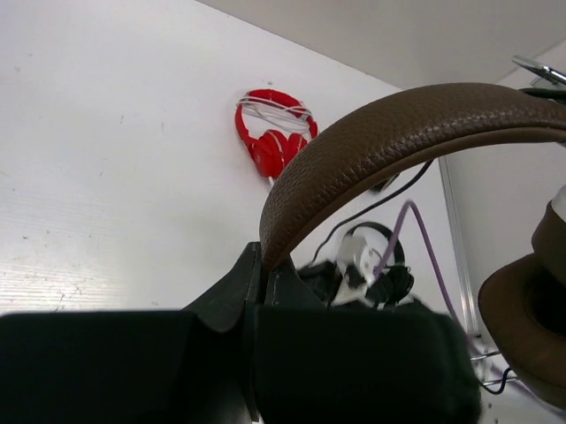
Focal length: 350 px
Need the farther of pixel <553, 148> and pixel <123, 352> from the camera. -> pixel <553, 148>
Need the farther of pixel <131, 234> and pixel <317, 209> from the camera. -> pixel <131, 234>
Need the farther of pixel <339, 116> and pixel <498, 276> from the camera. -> pixel <339, 116>
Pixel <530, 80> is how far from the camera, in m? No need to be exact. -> 0.86
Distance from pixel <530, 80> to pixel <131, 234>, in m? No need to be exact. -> 0.99
